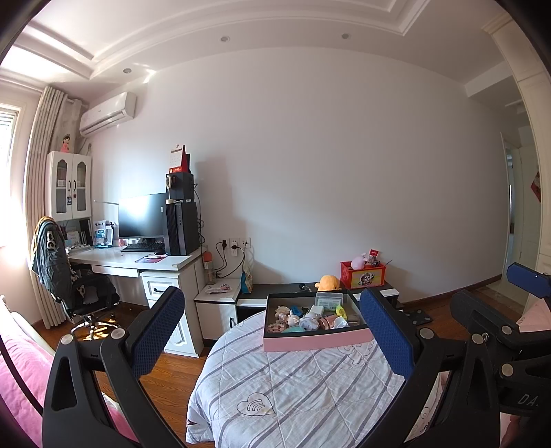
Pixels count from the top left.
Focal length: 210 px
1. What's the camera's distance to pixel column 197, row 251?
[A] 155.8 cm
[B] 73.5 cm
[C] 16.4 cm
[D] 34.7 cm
[A] 155.8 cm
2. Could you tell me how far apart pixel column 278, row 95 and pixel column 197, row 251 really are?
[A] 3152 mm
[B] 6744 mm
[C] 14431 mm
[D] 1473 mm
[D] 1473 mm
